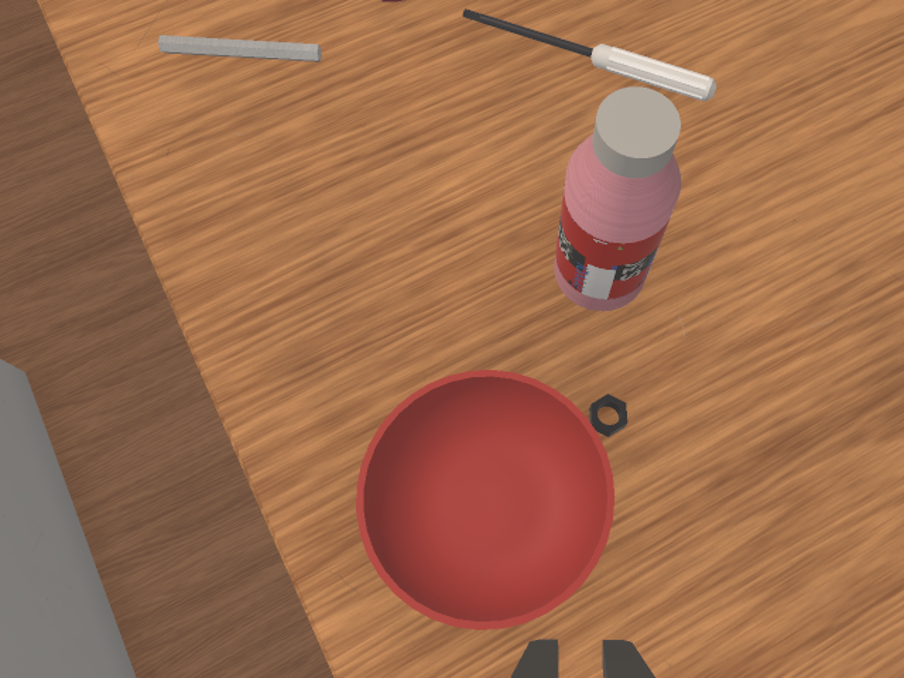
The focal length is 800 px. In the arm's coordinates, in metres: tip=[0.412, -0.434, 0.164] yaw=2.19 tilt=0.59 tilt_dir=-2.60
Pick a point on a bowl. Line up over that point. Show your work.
Bowl: at (485, 499)
Going straight down, the gripper lands at: (537, 640)
Error right in the picture ~ -0.023 m
Error up in the picture ~ 0.057 m
Picture right, in the arm's axes = (cos(yaw), sin(yaw)) = (cos(2.19), sin(2.19)) = (-0.580, 0.814)
Picture up, in the arm's axes = (-sin(yaw), cos(yaw)) = (-0.814, -0.580)
Move = error right * picture right + error up * picture up = -0.023 * (-0.580, 0.814) + 0.057 * (-0.814, -0.580) = (-0.033, -0.052) m
Goal = tip + move = (0.412, -0.434) + (-0.033, -0.052) = (0.379, -0.486) m
Distance to move = sqrt((-0.033)**2 + (-0.052)**2) = 0.062 m
Lined up already (within 0.02 m)? 0.062 >= 0.02, so no
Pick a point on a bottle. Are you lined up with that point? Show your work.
Bottle: at (617, 199)
Going straight down, the gripper lands at: (537, 640)
Error right in the picture ~ 0.026 m
Error up in the picture ~ 0.155 m
Picture right, in the arm's axes = (cos(yaw), sin(yaw)) = (cos(2.19), sin(2.19)) = (-0.580, 0.814)
Picture up, in the arm's axes = (-sin(yaw), cos(yaw)) = (-0.814, -0.580)
Move = error right * picture right + error up * picture up = 0.026 * (-0.580, 0.814) + 0.155 * (-0.814, -0.580) = (-0.141, -0.069) m
Goal = tip + move = (0.412, -0.434) + (-0.141, -0.069) = (0.271, -0.503) m
Distance to move = sqrt((-0.141)**2 + (-0.069)**2) = 0.157 m
Lined up (within 0.02 m)? 0.157 >= 0.02, so no
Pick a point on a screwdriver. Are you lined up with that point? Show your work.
Screwdriver: at (617, 61)
Going straight down, the gripper lands at: (537, 640)
Error right in the picture ~ 0.041 m
Error up in the picture ~ 0.288 m
Picture right, in the arm's axes = (cos(yaw), sin(yaw)) = (cos(2.19), sin(2.19)) = (-0.580, 0.814)
Picture up, in the arm's axes = (-sin(yaw), cos(yaw)) = (-0.814, -0.580)
Move = error right * picture right + error up * picture up = 0.041 * (-0.580, 0.814) + 0.288 * (-0.814, -0.580) = (-0.258, -0.134) m
Goal = tip + move = (0.412, -0.434) + (-0.258, -0.134) = (0.154, -0.568) m
Distance to move = sqrt((-0.258)**2 + (-0.134)**2) = 0.291 m
Lined up (within 0.02 m)? 0.291 >= 0.02, so no
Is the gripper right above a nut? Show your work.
Nut: at (613, 404)
Going straight down, the gripper lands at: (537, 640)
Error right in the picture ~ 0.035 m
Error up in the picture ~ 0.100 m
Picture right, in the arm's axes = (cos(yaw), sin(yaw)) = (cos(2.19), sin(2.19)) = (-0.580, 0.814)
Picture up, in the arm's axes = (-sin(yaw), cos(yaw)) = (-0.814, -0.580)
Move = error right * picture right + error up * picture up = 0.035 * (-0.580, 0.814) + 0.100 * (-0.814, -0.580) = (-0.102, -0.030) m
Goal = tip + move = (0.412, -0.434) + (-0.102, -0.030) = (0.310, -0.464) m
Distance to move = sqrt((-0.102)**2 + (-0.030)**2) = 0.106 m
Lined up (within 0.02 m)? 0.106 >= 0.02, so no
